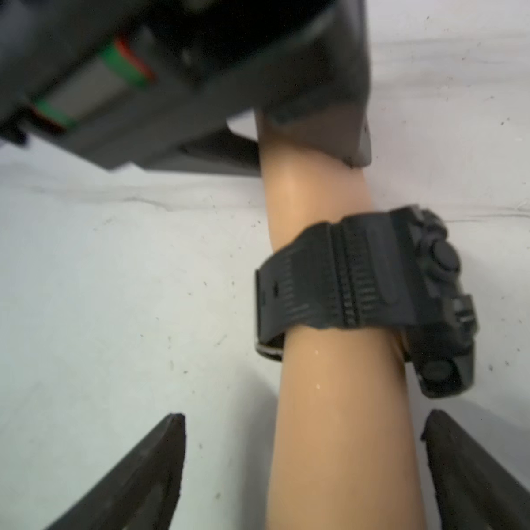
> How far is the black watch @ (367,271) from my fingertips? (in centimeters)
5.4 cm
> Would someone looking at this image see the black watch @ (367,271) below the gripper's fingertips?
no
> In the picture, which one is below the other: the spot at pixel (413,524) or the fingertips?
the spot at pixel (413,524)
